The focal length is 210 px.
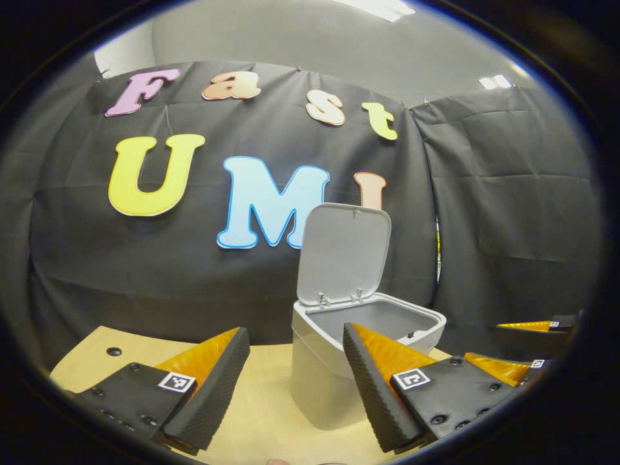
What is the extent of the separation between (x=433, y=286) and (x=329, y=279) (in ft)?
2.989

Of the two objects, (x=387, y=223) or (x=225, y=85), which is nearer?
(x=387, y=223)

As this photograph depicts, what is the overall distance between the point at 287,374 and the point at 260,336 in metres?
0.244

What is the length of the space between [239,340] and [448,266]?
3.715ft

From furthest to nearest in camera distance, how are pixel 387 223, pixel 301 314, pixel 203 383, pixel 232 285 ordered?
pixel 232 285, pixel 387 223, pixel 301 314, pixel 203 383

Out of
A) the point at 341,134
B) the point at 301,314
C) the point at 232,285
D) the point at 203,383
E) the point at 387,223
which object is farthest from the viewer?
the point at 341,134

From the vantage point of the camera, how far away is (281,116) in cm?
75.9

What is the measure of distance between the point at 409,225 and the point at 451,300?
515 mm

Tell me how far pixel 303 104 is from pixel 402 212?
780 mm

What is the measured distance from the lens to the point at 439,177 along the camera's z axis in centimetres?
102.6

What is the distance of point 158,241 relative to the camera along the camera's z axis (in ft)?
1.696

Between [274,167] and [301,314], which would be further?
[274,167]

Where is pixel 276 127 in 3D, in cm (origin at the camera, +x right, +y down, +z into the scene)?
(-12.5, -49.4, 74.6)

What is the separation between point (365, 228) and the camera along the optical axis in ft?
1.426

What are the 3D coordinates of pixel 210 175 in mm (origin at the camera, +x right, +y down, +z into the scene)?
(-332, -223, 615)

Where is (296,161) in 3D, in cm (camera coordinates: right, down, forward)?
(-5.0, -31.7, 77.2)

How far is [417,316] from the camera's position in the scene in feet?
1.164

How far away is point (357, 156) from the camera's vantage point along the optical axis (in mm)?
906

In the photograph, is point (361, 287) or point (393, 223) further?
point (393, 223)

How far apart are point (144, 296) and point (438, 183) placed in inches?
60.11

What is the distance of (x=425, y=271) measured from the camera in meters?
0.994

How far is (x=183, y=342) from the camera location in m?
0.500

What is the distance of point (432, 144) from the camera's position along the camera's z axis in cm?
106.0
